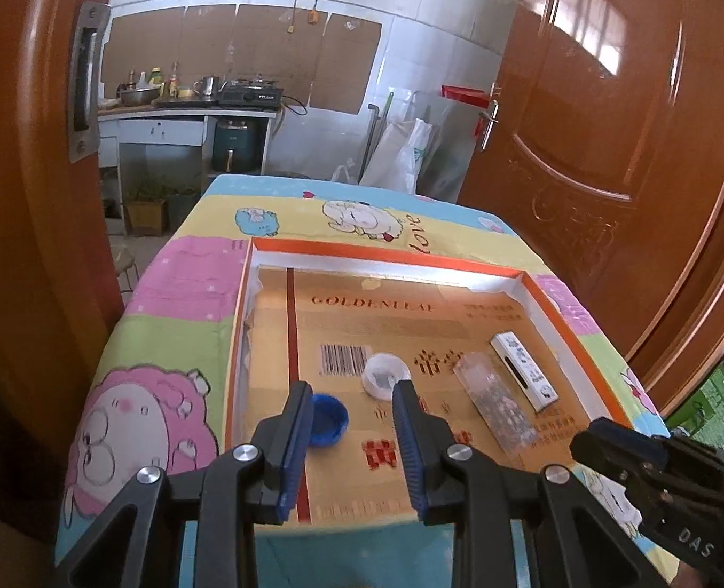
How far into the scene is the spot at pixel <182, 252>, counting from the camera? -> 282 millimetres
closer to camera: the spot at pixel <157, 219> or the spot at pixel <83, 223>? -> The spot at pixel <83, 223>
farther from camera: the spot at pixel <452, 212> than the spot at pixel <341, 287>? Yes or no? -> Yes
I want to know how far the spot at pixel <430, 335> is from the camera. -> 263 millimetres
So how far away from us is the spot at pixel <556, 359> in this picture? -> 283 millimetres
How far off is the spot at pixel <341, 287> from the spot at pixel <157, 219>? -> 1729 millimetres
